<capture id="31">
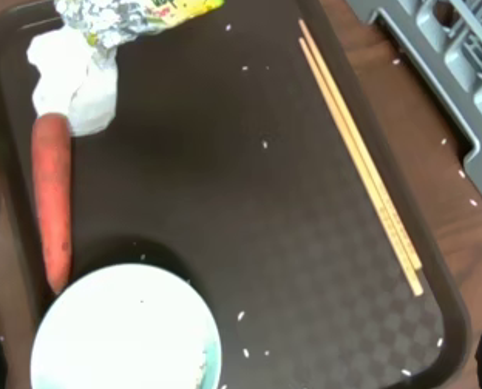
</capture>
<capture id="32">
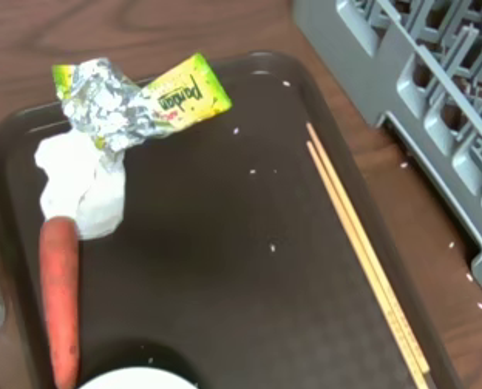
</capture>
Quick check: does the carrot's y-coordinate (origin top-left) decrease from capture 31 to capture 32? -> No.
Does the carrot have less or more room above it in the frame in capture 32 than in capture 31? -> More.
